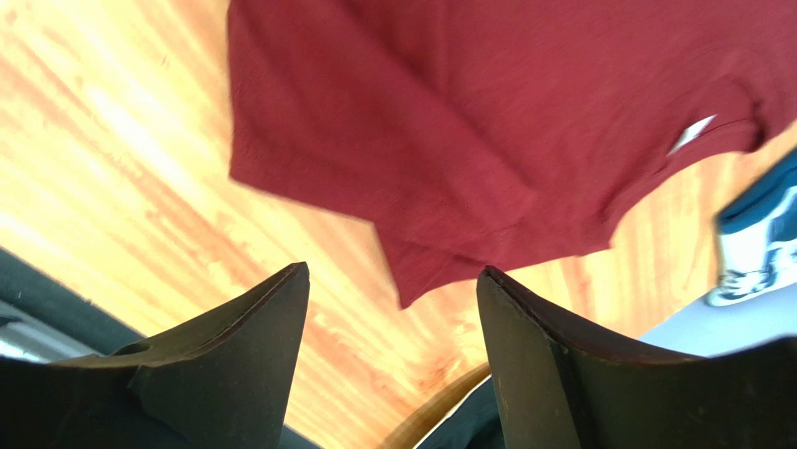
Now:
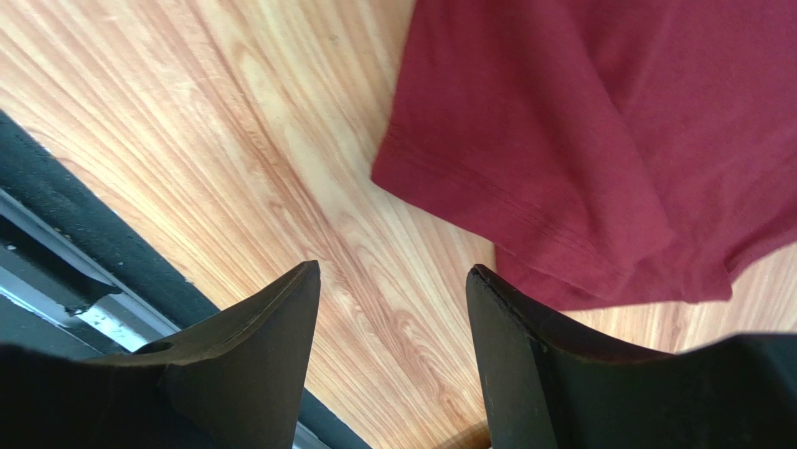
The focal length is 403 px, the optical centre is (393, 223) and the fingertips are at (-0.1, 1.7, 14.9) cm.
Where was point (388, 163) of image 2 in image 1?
[244, 161]
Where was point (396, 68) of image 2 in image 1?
[228, 80]
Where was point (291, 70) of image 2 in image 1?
[134, 92]
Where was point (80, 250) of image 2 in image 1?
out of view
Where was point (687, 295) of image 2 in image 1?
[574, 249]
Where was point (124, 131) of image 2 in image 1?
out of view
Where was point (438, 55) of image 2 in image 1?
[261, 64]
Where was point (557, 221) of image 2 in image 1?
[416, 193]
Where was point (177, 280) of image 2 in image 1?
[81, 303]
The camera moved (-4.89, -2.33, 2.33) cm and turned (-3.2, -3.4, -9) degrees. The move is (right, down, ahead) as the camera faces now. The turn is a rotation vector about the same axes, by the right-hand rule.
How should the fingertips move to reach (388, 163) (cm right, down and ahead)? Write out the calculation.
In image 1: (244, 161)
Lens distortion: small
Corrected for the turn = (244, 161) rotated by (3.2, 3.4, 9) degrees = (282, 119)
Disparity in x = 282 - 388 = -106 px
Pixels from centre = 282 - 393 = -111 px
Depth = (focal length · move right - pixels from centre · move ahead) / disparity = (403 · (-4.89) - (-111) · 2.33) / (-106) = (-1970.67 - (-258.63)) / (-106) = -1712.04 / (-106) = 16.2 cm
Right of the camera = (x - centre x) · depth / focal length = (388 - 393) · 16.2 / 403 = -0.2 cm
Down from the camera = (y - centre y) · depth / focal length = (163 - 223) · 16.2 / 403 = -2.4 cm
Offset = (right, down, depth) - fingertips = (-0.2, -2.4, 16.2) - (-0.1, 1.7, 14.9) = (-0.1, -4.1, 1.3) cm
Would closing now pinch that exact spot? no
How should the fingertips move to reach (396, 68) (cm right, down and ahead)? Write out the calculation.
In image 1: (228, 80)
Lens distortion: small
Corrected for the turn = (228, 80) rotated by (3.2, 3.4, 9) degrees = (278, 35)
Disparity in x = 278 - 396 = -118 px
Pixels from centre = 278 - 393 = -115 px
Depth = (focal length · move right - pixels from centre · move ahead) / disparity = (403 · (-4.89) - (-115) · 2.33) / (-118) = (-1970.67 - (-267.95)) / (-118) = -1702.72 / (-118) = 14.4 cm
Right of the camera = (x - centre x) · depth / focal length = (396 - 393) · 14.4 / 403 = 0.1 cm
Down from the camera = (y - centre y) · depth / focal length = (68 - 223) · 14.4 / 403 = -5.5 cm
Offset = (right, down, depth) - fingertips = (0.1, -5.5, 14.4) - (-0.1, 1.7, 14.9) = (0.2, -7.2, -0.5) cm
Would closing now pinch that exact spot? no
